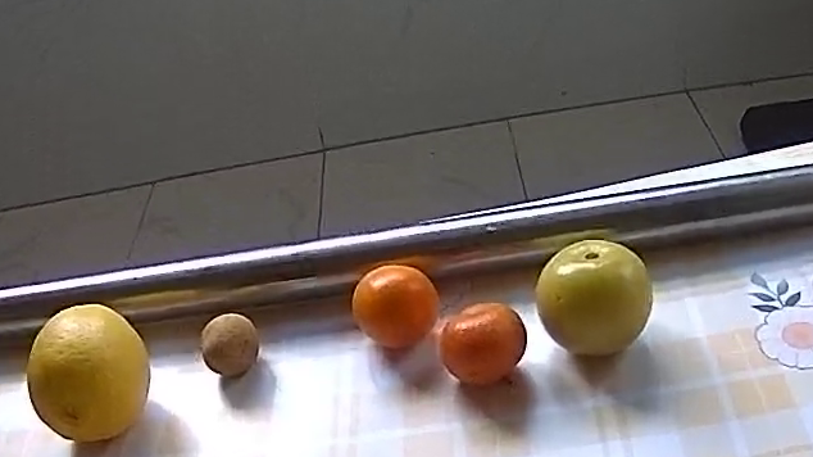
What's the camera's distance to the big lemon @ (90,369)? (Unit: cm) 39 cm
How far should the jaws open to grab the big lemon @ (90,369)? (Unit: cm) 5 cm
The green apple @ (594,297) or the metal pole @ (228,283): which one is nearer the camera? The green apple
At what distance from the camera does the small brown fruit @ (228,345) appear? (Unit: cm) 42 cm
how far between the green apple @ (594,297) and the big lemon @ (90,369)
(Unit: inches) 8 in
